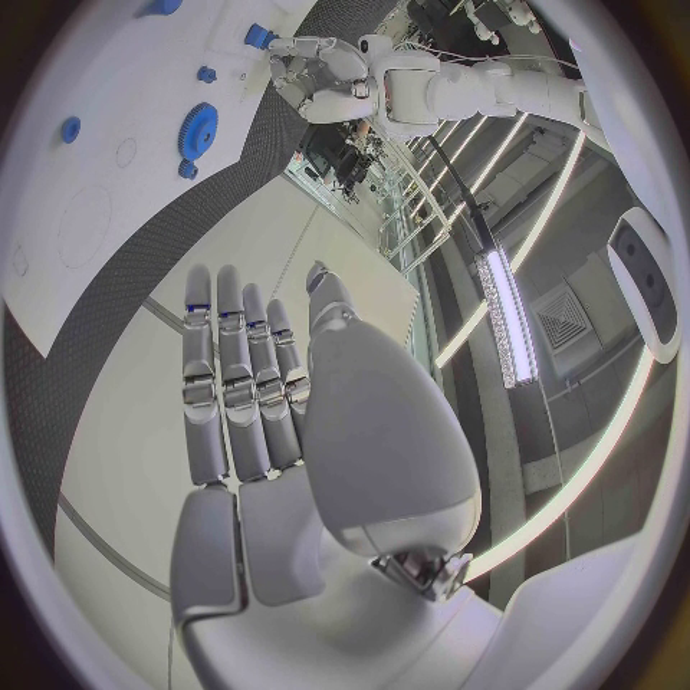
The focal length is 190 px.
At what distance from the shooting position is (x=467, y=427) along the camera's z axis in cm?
198.5

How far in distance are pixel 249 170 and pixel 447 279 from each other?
321.7 cm

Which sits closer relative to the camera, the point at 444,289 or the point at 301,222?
the point at 301,222

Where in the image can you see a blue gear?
(199,130)

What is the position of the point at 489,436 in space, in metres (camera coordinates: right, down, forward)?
(1.760, 0.873, 1.757)

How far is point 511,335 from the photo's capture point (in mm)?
449

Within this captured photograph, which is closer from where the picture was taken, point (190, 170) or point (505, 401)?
point (190, 170)

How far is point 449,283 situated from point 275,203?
2.78m

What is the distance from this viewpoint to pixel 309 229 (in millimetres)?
1155

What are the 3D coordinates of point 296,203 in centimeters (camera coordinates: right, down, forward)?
(-28.4, -74.2, 112.3)

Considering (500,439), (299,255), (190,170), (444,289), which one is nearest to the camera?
(190,170)

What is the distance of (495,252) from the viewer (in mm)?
495

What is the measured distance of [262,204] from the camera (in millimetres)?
1023

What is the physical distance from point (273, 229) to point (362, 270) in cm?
64.3

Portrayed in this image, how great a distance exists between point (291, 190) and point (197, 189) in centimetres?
110.4

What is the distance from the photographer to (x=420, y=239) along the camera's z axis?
3.21 m

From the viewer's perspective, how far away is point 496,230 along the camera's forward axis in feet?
5.52

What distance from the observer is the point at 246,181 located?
358mm
